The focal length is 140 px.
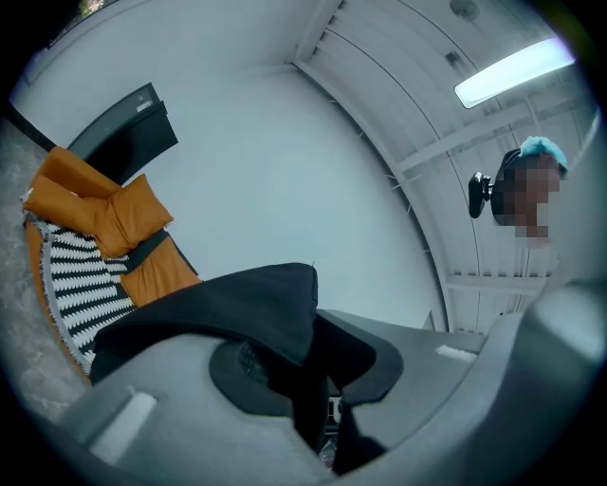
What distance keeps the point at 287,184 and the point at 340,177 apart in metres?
0.557

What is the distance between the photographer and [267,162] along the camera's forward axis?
1.062 metres

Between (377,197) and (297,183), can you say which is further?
(377,197)

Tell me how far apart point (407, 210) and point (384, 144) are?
0.903m

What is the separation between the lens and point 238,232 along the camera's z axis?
942 mm

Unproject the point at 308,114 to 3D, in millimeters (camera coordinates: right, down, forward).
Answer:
(69, -1383, 1256)

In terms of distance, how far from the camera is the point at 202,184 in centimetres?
87.0

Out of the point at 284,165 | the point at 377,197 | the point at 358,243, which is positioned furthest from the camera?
the point at 377,197

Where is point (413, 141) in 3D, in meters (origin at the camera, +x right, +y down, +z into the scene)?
(1.248, -1.117, 1.168)

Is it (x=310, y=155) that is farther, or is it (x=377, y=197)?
(x=377, y=197)

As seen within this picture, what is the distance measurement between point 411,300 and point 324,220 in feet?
5.460

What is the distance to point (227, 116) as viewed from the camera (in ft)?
3.110

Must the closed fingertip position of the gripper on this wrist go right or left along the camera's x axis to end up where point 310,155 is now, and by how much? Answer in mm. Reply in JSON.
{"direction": "right", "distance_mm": 68}

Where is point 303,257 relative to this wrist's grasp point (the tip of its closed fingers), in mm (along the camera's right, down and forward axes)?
(-3, 71, 981)

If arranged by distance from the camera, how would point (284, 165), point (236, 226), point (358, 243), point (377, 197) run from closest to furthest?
point (236, 226)
point (284, 165)
point (358, 243)
point (377, 197)

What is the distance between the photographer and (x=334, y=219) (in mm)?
1229

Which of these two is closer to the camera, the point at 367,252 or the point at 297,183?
the point at 297,183

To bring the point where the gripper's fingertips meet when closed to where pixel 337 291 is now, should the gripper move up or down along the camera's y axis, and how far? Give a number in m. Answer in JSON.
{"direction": "down", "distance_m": 0.378}

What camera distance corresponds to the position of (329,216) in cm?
121.5

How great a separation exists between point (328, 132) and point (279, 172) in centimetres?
81.5

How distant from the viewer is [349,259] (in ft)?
4.089

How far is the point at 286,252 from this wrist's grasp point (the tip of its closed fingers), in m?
0.950

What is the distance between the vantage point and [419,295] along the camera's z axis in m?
1.690

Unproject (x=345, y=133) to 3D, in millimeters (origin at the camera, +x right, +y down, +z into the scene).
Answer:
(510, -1276, 1418)

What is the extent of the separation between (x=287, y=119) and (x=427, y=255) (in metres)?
2.595

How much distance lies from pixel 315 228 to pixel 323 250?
19.2 cm

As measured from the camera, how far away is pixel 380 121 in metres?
1.275
